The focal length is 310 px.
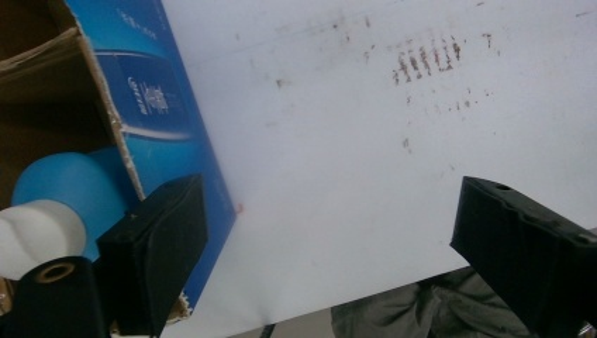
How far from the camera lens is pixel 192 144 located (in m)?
0.250

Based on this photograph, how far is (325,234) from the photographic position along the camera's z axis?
0.337 metres

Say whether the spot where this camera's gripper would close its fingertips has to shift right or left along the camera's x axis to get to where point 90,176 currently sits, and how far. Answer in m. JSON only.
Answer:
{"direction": "left", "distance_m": 0.117}

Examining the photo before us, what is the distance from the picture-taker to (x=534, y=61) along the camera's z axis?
0.311 metres

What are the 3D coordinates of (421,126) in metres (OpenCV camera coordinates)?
(0.128, -0.045, 0.318)

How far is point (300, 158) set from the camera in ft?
1.045

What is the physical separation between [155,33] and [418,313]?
502 mm

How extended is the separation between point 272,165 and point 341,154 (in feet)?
0.239

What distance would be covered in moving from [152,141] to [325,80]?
0.602 feet

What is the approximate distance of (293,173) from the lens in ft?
1.055

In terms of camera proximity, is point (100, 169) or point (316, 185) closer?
point (100, 169)

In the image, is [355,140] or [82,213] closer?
[82,213]

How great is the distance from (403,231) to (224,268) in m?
0.203

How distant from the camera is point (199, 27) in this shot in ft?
0.947

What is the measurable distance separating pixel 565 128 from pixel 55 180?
44.8cm

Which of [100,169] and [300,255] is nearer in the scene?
[100,169]

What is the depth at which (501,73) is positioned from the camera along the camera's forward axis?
312 millimetres

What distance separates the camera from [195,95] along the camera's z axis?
0.985 feet

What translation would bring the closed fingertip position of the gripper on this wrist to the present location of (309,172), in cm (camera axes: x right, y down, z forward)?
(0.1, -0.4, 20.8)

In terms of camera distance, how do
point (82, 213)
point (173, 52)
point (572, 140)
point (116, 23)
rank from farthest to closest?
point (572, 140)
point (173, 52)
point (116, 23)
point (82, 213)

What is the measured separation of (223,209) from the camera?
286 millimetres

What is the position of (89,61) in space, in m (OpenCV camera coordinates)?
(-0.095, -0.049, 0.138)

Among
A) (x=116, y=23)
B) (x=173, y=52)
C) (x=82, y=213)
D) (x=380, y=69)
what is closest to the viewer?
(x=82, y=213)

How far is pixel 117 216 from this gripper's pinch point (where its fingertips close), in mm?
117

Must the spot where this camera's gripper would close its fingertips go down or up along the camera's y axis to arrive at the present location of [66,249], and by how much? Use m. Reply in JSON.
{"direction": "down", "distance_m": 0.028}

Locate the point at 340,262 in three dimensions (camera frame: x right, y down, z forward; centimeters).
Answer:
(4.7, 10.5, 34.5)

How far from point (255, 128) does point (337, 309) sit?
33.8 centimetres
